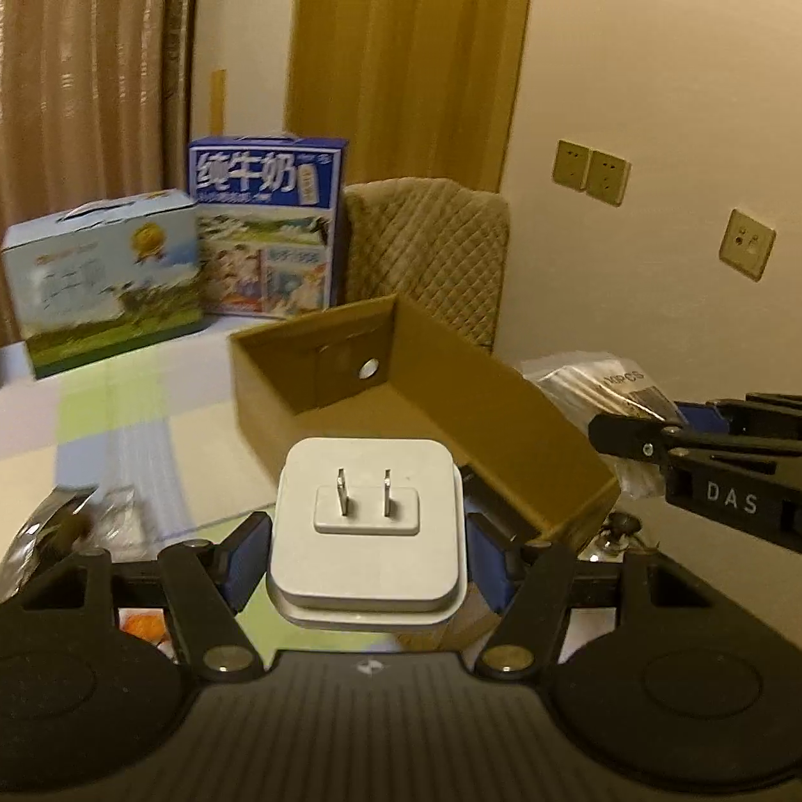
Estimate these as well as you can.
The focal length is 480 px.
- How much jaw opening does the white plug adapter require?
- 56 mm
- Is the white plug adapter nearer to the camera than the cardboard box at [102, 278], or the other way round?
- The white plug adapter
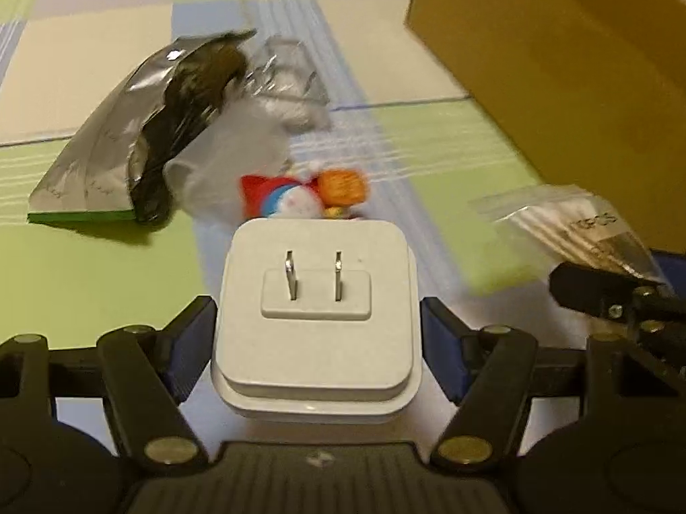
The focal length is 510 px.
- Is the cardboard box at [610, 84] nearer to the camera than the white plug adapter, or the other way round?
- The white plug adapter
